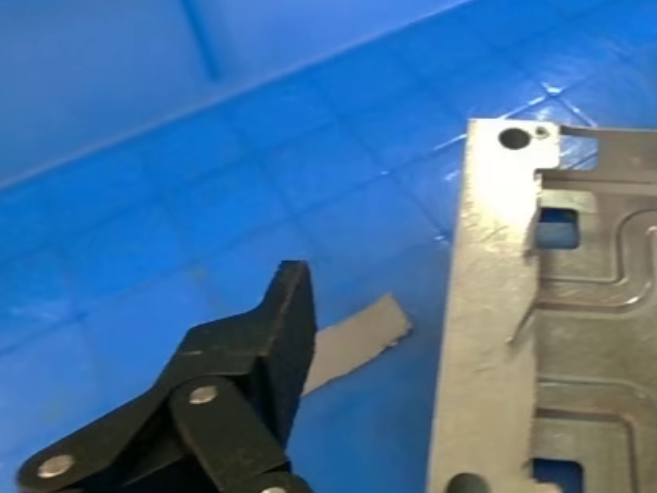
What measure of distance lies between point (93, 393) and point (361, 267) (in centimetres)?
7.8

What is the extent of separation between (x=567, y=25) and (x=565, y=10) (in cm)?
1.0

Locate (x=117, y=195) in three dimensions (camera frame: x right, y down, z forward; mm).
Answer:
(-67, -17, 247)

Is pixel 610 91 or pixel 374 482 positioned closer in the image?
pixel 374 482

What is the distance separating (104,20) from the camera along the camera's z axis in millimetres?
235

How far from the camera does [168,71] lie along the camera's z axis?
25.4 cm

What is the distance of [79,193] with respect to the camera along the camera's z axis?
0.820 ft

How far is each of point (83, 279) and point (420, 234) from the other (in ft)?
0.328

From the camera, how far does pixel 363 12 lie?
0.269 metres

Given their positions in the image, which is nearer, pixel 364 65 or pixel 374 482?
pixel 374 482

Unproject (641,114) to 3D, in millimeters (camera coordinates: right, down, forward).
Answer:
(106, -45, 230)

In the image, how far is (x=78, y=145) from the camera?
259 millimetres

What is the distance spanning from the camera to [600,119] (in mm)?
232

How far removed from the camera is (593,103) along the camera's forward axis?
0.237 metres

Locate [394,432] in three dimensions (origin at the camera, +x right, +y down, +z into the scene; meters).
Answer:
(0.017, 0.046, 0.176)

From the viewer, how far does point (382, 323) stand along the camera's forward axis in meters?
0.196

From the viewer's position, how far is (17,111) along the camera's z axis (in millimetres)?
243

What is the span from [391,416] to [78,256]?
4.39 inches

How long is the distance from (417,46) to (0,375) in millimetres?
175

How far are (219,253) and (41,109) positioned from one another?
0.077 meters
